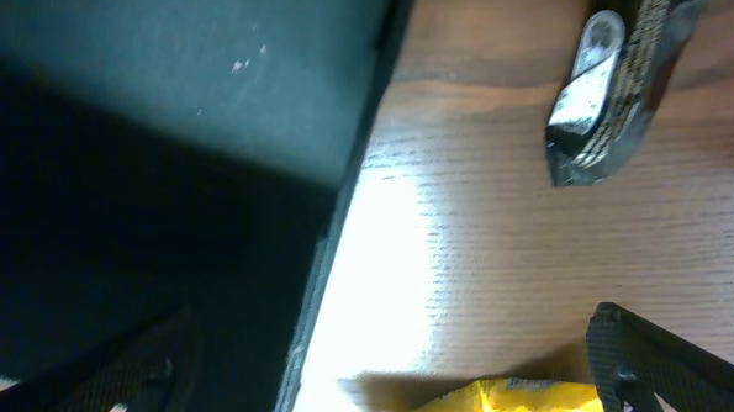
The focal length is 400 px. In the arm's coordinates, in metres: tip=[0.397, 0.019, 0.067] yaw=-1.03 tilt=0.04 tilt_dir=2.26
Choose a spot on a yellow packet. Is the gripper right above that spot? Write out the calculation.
Yellow packet: pixel (513, 394)
Where the gripper would land: (399, 192)
Gap right in the picture ≈ 0.059 m
Gap up in the picture ≈ -0.109 m
Picture right, in the arm's axes = (cos(yaw), sin(yaw)) = (cos(-1.03), sin(-1.03)) = (0.515, -0.857)
Picture up, in the arm's axes = (-sin(yaw), cos(yaw)) = (0.857, 0.515)
Move = gap right * picture right + gap up * picture up = 0.059 * (0.515, -0.857) + (-0.109) * (0.857, 0.515) = (-0.063, -0.107) m
Goal = tip + move = (0.397, 0.019) + (-0.063, -0.107) = (0.334, -0.088) m
Length of the move = sqrt((-0.063)^2 + (-0.107)^2) = 0.124 m
Lined up (within 0.02 m)? 0.124 >= 0.02, so no
